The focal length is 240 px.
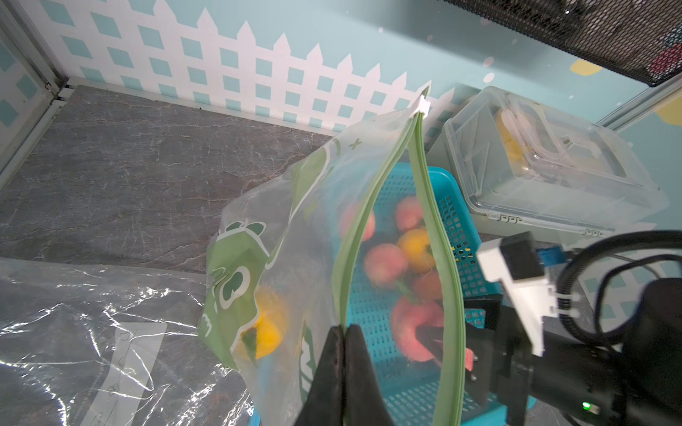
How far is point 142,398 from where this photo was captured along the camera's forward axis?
27.0 cm

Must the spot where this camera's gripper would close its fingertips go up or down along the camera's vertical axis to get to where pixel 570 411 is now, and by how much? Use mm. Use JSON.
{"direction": "down", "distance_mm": 106}

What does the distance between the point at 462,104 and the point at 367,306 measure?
1.905 feet

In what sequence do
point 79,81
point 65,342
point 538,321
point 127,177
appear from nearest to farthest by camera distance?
point 538,321 < point 65,342 < point 127,177 < point 79,81

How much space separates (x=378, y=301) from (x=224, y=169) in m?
0.40

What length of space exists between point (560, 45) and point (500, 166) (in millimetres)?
169

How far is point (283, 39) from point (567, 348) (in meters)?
0.54

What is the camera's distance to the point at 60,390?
25.4 centimetres

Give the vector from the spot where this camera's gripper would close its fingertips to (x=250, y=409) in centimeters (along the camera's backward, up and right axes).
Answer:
(-20.0, -18.6, -11.7)

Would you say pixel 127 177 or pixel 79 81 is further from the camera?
pixel 79 81

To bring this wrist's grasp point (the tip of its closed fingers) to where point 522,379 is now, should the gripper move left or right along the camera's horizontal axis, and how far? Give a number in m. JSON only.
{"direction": "right", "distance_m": 0.146}

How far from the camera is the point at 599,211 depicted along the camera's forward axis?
1.587 ft

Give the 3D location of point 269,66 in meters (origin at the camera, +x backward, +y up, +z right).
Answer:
(-0.454, 0.249, -0.142)

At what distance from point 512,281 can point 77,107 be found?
654mm

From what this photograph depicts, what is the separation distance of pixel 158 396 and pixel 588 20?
634mm

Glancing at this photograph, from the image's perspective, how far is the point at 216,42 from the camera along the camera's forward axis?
0.41m

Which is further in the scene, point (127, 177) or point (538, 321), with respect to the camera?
point (127, 177)

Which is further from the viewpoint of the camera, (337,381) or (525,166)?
(525,166)

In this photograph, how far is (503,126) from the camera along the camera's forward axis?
423mm

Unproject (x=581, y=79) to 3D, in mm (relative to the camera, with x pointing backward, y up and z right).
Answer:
(-536, 268, 536)

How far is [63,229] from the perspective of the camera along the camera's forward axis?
0.32m

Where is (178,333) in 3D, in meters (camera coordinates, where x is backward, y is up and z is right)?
(-0.306, -0.153, -0.214)

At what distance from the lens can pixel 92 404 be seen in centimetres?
25.7

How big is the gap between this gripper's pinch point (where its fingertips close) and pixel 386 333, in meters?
0.05

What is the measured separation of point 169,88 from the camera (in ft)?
1.55

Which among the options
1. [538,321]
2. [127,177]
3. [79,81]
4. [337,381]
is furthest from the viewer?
[79,81]

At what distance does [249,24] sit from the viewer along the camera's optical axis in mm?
393
